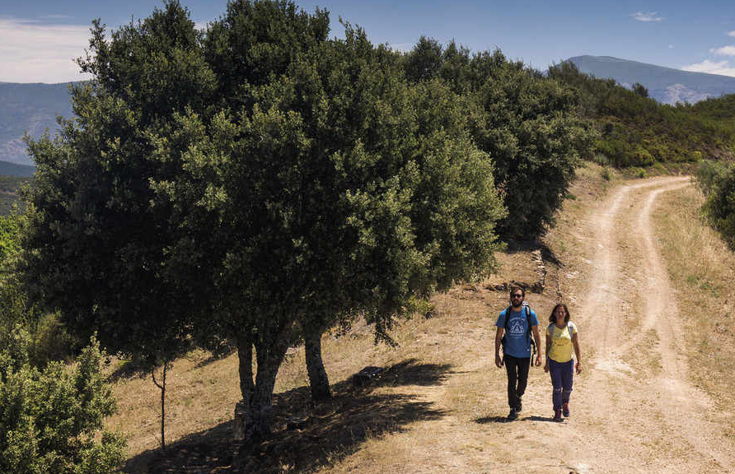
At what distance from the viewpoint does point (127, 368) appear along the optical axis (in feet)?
118

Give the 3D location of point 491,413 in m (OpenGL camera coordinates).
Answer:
(3.20, -4.54, -13.95)

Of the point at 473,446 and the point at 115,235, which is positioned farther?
the point at 115,235

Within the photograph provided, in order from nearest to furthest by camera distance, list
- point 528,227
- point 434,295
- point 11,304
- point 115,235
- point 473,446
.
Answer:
1. point 473,446
2. point 115,235
3. point 434,295
4. point 528,227
5. point 11,304

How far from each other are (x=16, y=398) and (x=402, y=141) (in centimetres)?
993

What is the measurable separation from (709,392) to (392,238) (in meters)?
11.0

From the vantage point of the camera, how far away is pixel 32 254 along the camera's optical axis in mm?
15535

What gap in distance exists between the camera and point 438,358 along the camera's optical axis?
807 inches

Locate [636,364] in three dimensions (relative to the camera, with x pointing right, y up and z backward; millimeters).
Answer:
(9421, -4431, -18585)

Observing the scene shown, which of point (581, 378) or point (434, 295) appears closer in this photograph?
point (581, 378)

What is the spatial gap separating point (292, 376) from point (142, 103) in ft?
46.7

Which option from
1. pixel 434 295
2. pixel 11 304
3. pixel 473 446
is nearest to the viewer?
pixel 473 446

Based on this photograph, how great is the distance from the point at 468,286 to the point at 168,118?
15295mm

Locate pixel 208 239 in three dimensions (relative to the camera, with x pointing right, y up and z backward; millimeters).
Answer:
(-3738, -119, -14127)

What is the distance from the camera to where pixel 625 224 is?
38220mm

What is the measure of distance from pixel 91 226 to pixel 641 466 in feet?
44.8

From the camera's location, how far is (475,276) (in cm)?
2018

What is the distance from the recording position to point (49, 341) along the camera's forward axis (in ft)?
128

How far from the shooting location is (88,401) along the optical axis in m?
10.4

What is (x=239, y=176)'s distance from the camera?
1370 centimetres

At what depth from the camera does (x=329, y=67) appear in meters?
15.4

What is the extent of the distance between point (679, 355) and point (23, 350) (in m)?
19.8

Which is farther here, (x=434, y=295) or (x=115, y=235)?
(x=434, y=295)
